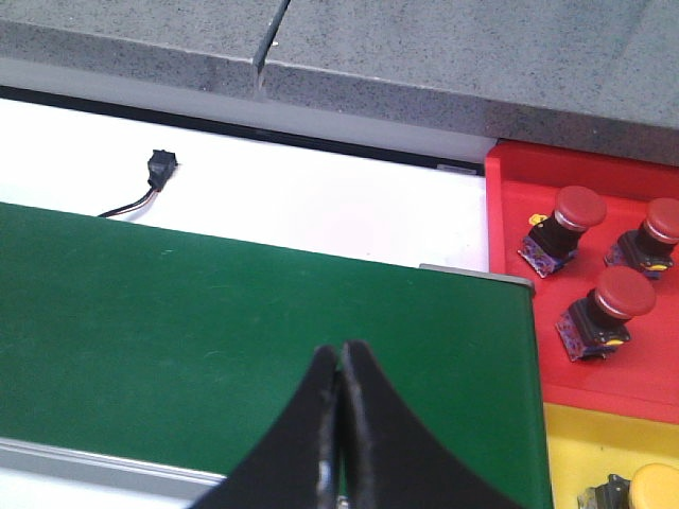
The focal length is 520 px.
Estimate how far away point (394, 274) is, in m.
0.349
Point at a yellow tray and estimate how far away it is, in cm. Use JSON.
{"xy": [592, 444], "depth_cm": 35.7}
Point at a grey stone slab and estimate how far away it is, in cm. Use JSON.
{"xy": [576, 74], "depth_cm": 46.6}
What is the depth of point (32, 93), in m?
0.533
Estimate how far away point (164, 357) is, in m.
0.302
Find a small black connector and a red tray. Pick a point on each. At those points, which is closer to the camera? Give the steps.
Small black connector: at (163, 161), depth ≈ 47.7 cm
Red tray: at (634, 384), depth ≈ 38.6 cm
Depths: 38.6 < 47.7
Closer: red tray
